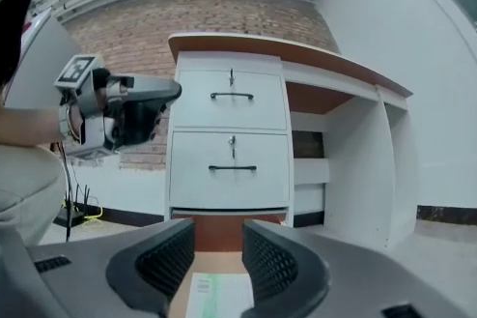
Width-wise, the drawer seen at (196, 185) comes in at 19 cm.
